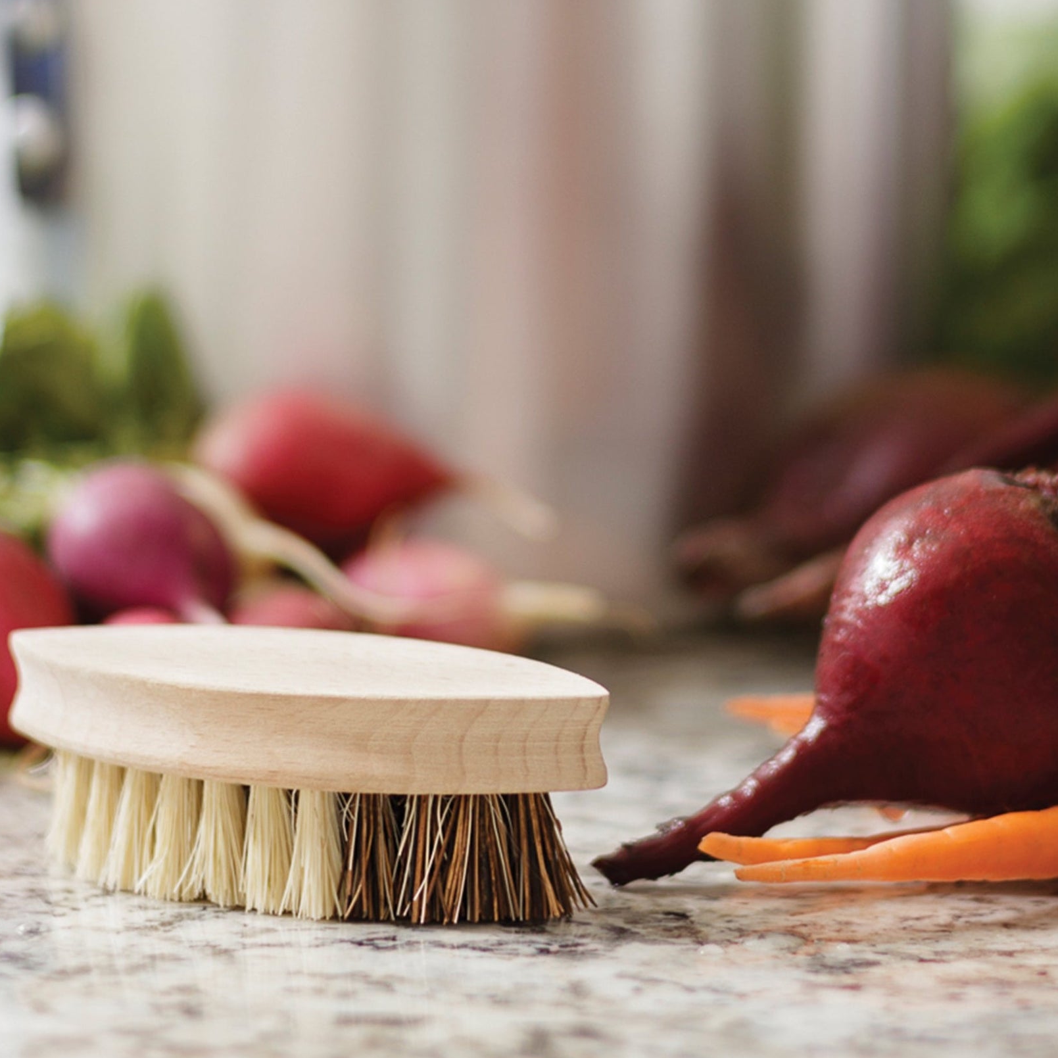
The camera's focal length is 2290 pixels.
(1) Please give distance of point column 240, row 820 from the red beet at column 984, row 648. (in centimeters) Reply in plain English.
Solution: About 15.7 centimetres, straight-line.
(2) Which one is deeper in the image, the pink radish at column 335, row 466 or the orange carrot at column 790, row 846? Reply in plain English.
Solution: The pink radish is farther.
(3) Along the optical axis, what's the offset from point column 342, row 770 to point column 667, row 94, in centimeters? Reply in plain English.
Solution: It's 31.5 centimetres deeper.
(4) The red beet at column 984, row 648 is how far from the camera, in centimeters? Reply in plain English.
Solution: It's 46.8 centimetres away.
